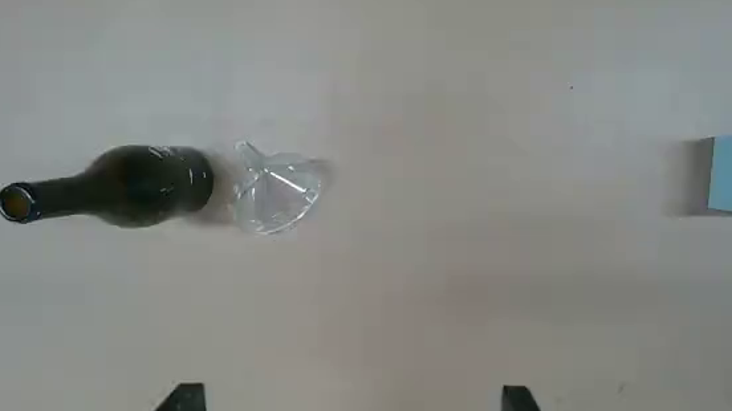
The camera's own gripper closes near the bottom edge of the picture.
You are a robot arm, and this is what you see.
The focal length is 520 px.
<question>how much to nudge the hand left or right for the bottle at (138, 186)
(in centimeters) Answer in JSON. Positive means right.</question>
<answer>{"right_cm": -23.2}</answer>
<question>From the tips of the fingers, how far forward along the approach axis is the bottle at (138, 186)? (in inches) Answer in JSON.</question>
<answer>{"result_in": 13.3}</answer>
